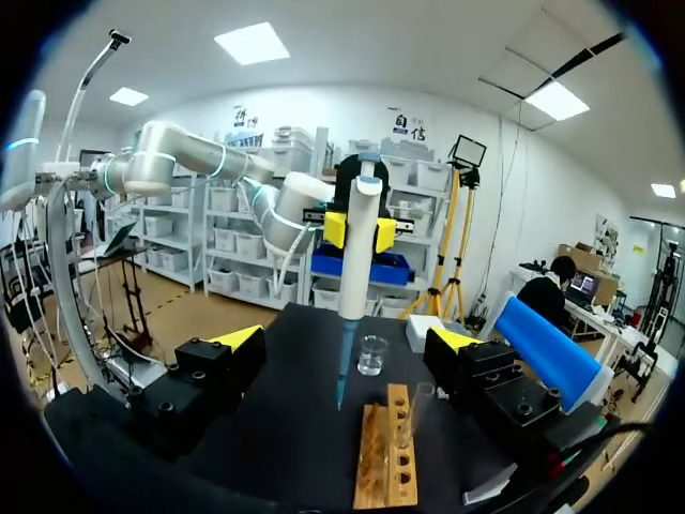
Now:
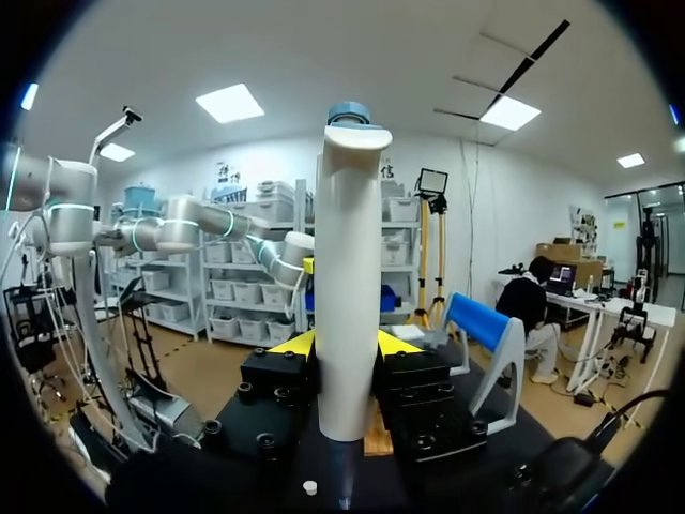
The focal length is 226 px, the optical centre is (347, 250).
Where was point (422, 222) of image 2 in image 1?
[450, 193]
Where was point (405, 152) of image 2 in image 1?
[440, 117]
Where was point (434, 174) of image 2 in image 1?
[471, 143]
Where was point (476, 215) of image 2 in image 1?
[506, 199]
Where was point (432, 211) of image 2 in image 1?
[462, 184]
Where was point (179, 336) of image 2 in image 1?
[176, 287]
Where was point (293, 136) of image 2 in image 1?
[320, 84]
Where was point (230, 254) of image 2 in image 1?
[236, 202]
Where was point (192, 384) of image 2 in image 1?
[179, 341]
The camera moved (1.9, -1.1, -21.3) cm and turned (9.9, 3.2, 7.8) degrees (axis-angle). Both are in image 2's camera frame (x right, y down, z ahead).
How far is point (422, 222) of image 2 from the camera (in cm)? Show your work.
Same point in image 1: (450, 193)
Lens distortion: too large to triangulate
Depth: about 197.6 cm
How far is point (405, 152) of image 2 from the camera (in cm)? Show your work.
Same point in image 1: (440, 117)
Lens distortion: too large to triangulate
Depth: about 260.7 cm
